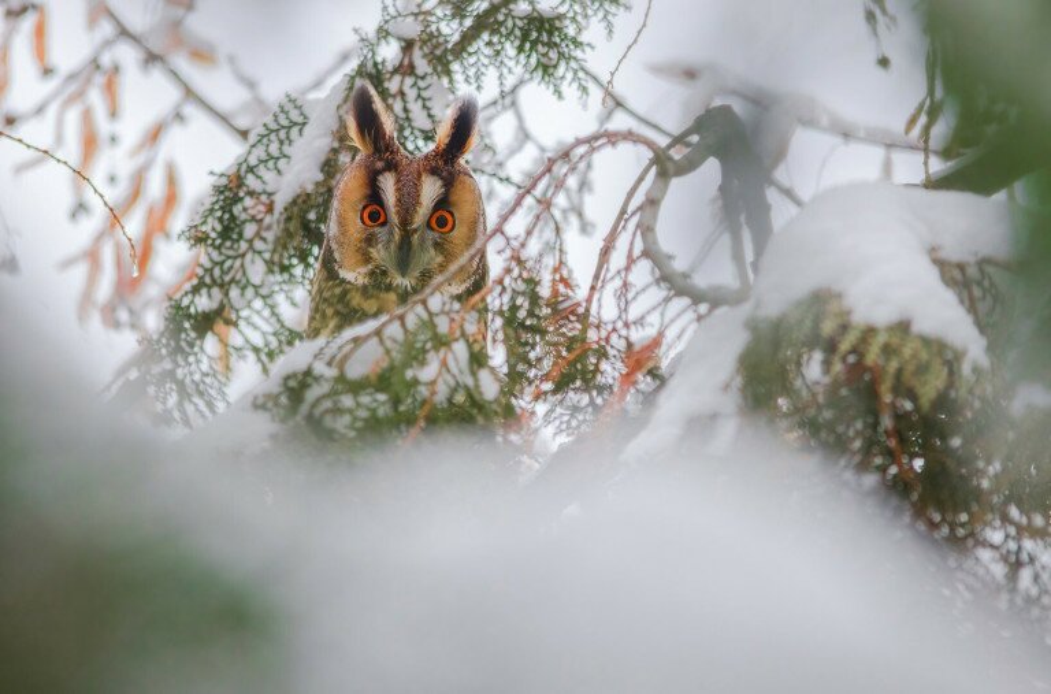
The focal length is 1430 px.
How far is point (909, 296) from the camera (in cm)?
60.1
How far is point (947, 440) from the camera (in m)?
0.627
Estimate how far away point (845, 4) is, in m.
0.659
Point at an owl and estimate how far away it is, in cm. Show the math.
Position in the image: (397, 218)
Endpoints: (337, 333), (463, 97)
Size in pixels = √((463 - 337)² + (333 - 97)²) = 268 px
True size ≈ 17.0 cm
Distance from the camera = focal length × true size / size in pixels = 1430 × 17.0 / 268 = 90.7 cm
